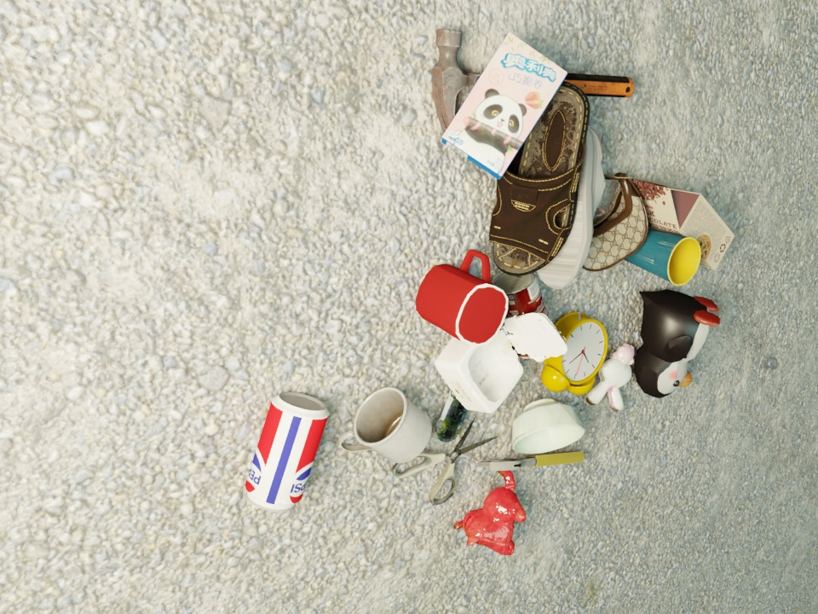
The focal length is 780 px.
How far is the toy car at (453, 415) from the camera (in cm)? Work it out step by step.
Edge pixels: (459, 401), (440, 441)
True span parallel to the image plane ≈ 6.5 cm
Span in the image = √((459 - 440)² + (441 - 401)²) = 44 px
Depth = focal length × true span / span in the image = 780 × 6.5 / 44 = 115.2 cm
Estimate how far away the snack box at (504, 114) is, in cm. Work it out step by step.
Edge pixels: (537, 50), (469, 159)
True span parallel to the image plane ≈ 15.6 cm
Span in the image = √((537 - 469)² + (159 - 50)²) = 128 px
Depth = focal length × true span / span in the image = 780 × 15.6 / 128 = 95.1 cm
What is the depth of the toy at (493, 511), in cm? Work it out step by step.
Edge pixels: (515, 485), (466, 543)
True span parallel to the image plane ≈ 11.9 cm
Span in the image = √((515 - 466)² + (543 - 485)²) = 76 px
Depth = focal length × true span / span in the image = 780 × 11.9 / 76 = 122.1 cm
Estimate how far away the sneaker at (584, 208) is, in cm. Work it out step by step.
Edge pixels: (598, 135), (546, 285)
True span parallel to the image plane ≈ 22.5 cm
Span in the image = √((598 - 546)² + (285 - 135)²) = 159 px
Depth = focal length × true span / span in the image = 780 × 22.5 / 159 = 110.4 cm
